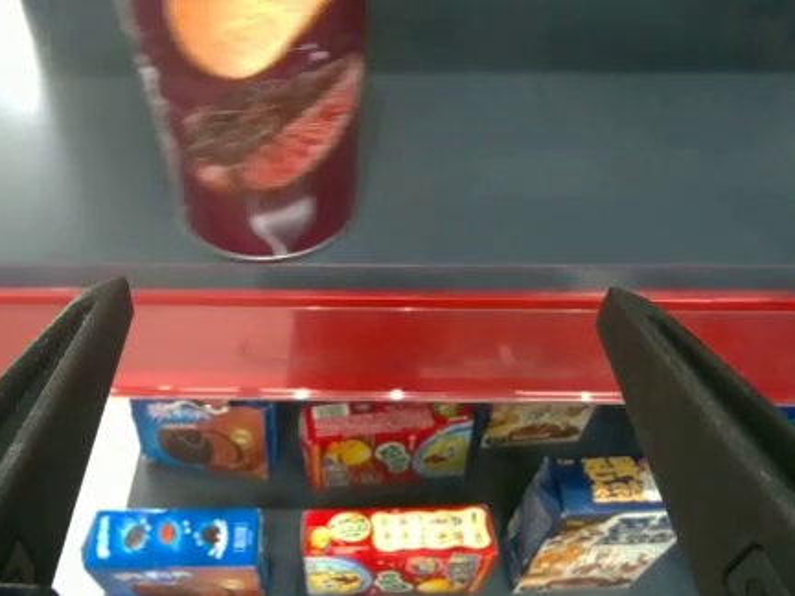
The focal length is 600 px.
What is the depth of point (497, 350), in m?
0.183
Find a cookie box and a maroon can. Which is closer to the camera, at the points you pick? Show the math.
Cookie box: at (383, 550), depth ~ 41.3 cm
Maroon can: at (249, 63), depth ~ 14.0 cm
Depths: 14.0 < 41.3
Answer: maroon can
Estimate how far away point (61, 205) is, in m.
0.203
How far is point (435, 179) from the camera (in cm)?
20.7
